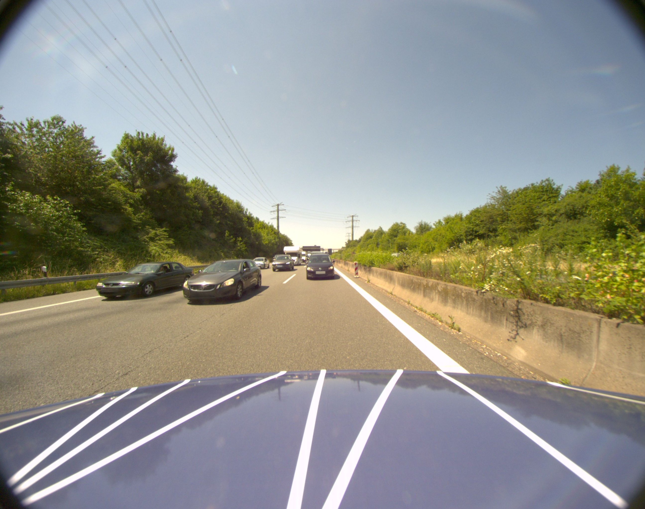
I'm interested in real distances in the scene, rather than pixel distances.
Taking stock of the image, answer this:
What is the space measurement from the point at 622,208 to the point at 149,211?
153 feet

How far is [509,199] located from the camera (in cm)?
3423

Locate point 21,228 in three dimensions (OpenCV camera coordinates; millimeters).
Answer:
(-17636, -1662, 13211)

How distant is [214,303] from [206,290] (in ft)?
1.64

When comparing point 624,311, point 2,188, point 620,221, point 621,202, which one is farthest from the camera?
point 620,221

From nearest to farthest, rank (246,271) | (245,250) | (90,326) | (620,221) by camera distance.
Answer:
(90,326), (246,271), (620,221), (245,250)

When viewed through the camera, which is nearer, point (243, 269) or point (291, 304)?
point (291, 304)

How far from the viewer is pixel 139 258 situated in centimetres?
2093

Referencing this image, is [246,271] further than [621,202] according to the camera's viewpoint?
No

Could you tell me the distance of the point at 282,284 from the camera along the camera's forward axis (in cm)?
1287

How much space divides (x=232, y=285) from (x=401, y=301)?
5.60 meters

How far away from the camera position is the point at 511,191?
115 ft

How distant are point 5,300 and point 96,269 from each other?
7.84 meters

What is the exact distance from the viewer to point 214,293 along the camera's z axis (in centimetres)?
728

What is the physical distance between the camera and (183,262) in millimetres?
25747

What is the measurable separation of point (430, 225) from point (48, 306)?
80.8m

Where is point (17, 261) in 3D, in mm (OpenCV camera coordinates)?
(-16893, 221, 12500)

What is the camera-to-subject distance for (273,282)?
13991mm

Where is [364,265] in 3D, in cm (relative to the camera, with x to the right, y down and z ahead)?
(239, 51, 1339)

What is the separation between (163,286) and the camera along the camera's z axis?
33.2 feet

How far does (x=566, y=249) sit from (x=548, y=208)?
695 cm

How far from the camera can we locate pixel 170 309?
24.4 ft

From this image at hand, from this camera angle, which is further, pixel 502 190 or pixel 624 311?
pixel 502 190
